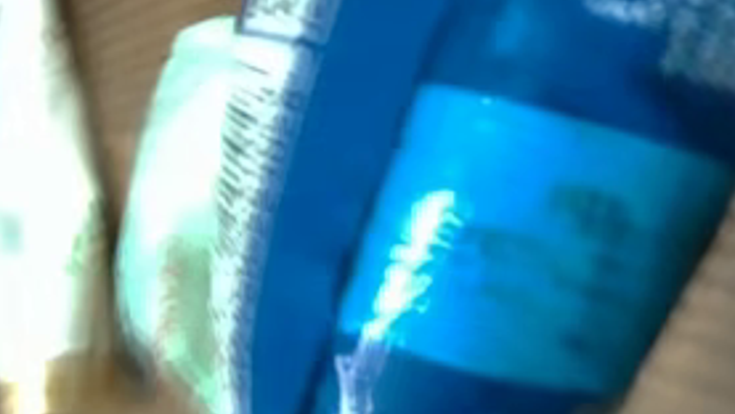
Looking at pixel (x=67, y=110) and pixel (x=141, y=187), what sits nearer the lens is pixel (x=141, y=187).
The depth at pixel (x=51, y=322) is 347 millimeters.
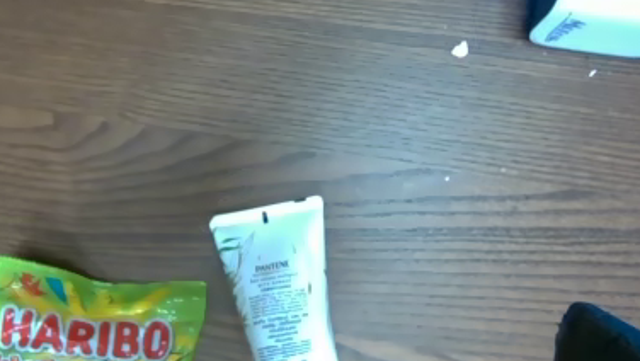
The depth at pixel (x=232, y=21) is 381 millimeters.
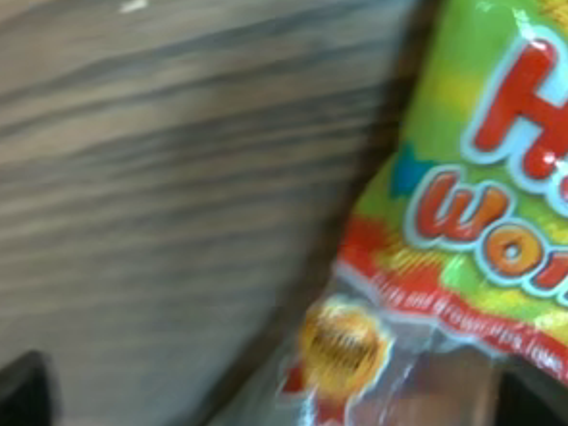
The depth at pixel (x=391, y=137) is 160 millimeters.
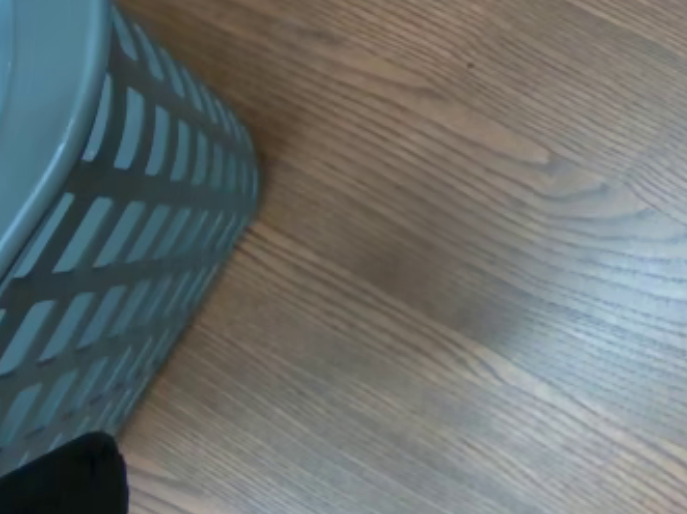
The depth at pixel (x=484, y=436) is 401 millimeters.
